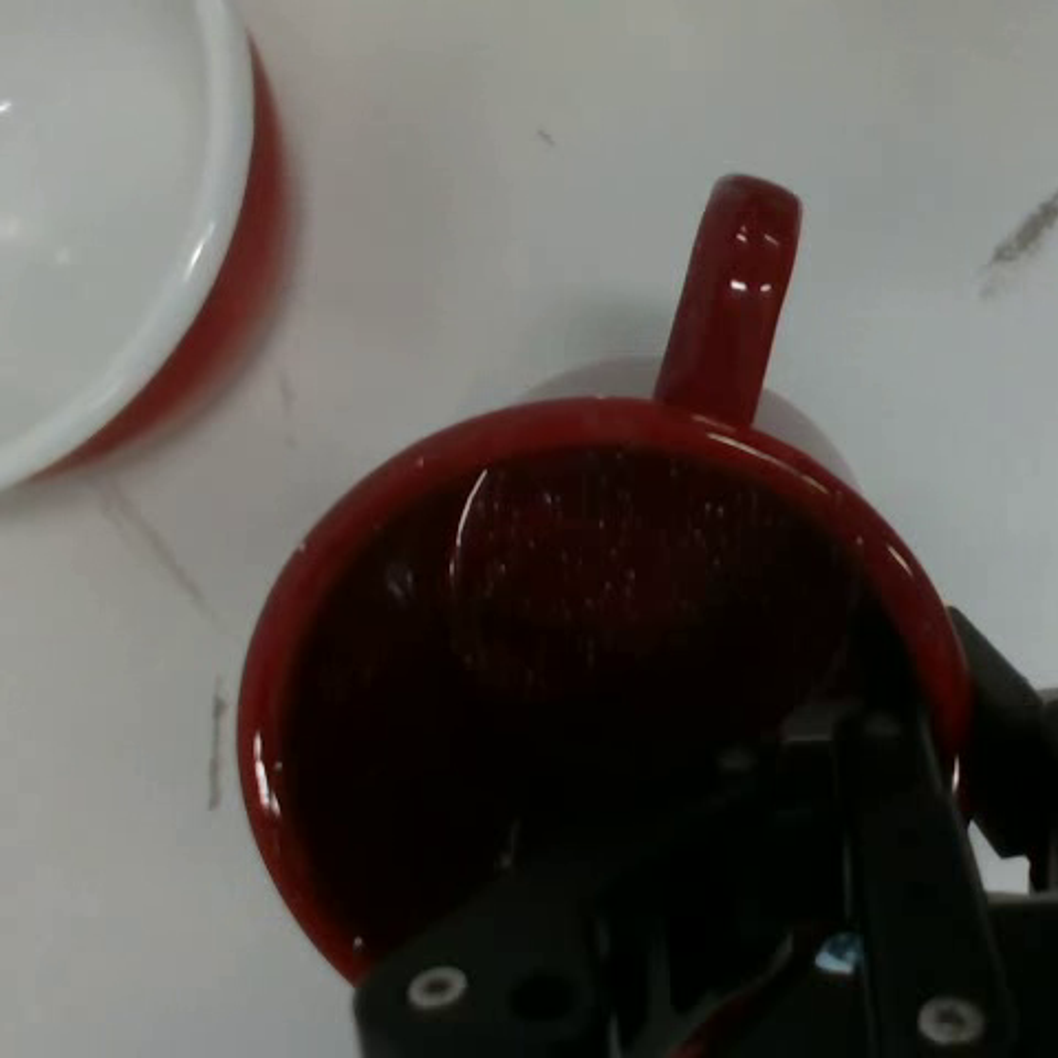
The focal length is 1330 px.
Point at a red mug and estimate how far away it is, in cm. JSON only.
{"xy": [585, 594], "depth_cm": 22.5}
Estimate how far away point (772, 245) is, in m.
0.176
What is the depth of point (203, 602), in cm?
30.8
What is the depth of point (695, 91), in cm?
29.9
